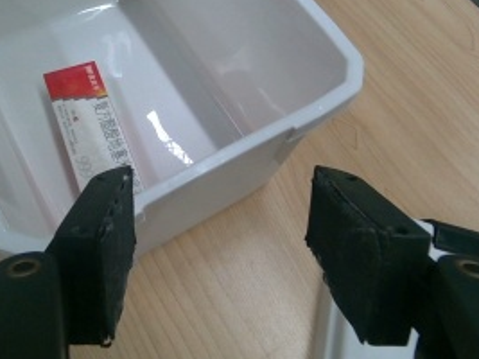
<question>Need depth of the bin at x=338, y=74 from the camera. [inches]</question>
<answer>It's roughly 7.7 inches from the lens.</answer>
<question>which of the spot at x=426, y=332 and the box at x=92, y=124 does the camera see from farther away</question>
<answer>The box at x=92, y=124, it's more distant.</answer>
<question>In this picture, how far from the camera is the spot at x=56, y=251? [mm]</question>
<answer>Looks like 68 millimeters.</answer>
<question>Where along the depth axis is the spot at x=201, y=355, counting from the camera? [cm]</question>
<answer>The camera is 24.4 centimeters from the spot at x=201, y=355.</answer>
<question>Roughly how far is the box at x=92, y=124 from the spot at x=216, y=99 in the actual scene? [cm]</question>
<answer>I get 10.4 centimeters.</answer>
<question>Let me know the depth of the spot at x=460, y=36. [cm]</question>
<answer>Maybe 39.9 centimeters.</answer>
